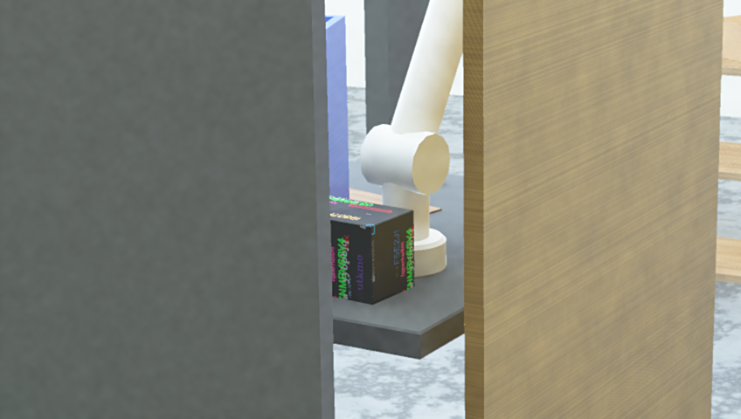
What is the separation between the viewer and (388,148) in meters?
1.900

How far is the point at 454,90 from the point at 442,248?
4.058 m

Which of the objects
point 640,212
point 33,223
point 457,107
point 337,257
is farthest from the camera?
point 457,107

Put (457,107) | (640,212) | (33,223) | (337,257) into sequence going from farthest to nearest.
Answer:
(457,107) → (640,212) → (337,257) → (33,223)

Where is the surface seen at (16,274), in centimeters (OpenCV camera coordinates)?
(-32.4, 6.0, 175.8)

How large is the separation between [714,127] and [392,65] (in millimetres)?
1953

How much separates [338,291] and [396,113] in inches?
7.65

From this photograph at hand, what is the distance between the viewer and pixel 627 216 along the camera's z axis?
1954 mm

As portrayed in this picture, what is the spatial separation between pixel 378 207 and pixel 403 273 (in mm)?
70

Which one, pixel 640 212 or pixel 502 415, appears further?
pixel 640 212

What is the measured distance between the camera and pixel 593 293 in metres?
1.905

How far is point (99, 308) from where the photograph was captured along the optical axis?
1714 millimetres

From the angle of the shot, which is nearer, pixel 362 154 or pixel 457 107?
pixel 362 154

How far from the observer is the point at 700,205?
6.965 ft

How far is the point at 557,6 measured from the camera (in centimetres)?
175.5

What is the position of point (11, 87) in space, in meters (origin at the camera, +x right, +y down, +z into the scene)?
(-0.319, -0.108, 1.707)

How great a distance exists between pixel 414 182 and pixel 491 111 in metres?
0.232

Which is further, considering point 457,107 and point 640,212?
point 457,107

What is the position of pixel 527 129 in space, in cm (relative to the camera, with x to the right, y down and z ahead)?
(14.2, -7.2, 173.4)

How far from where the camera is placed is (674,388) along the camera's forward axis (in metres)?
2.123

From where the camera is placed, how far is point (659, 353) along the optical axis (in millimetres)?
2073

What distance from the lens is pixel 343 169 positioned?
2.145 metres

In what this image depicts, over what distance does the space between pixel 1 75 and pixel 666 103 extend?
0.702 meters
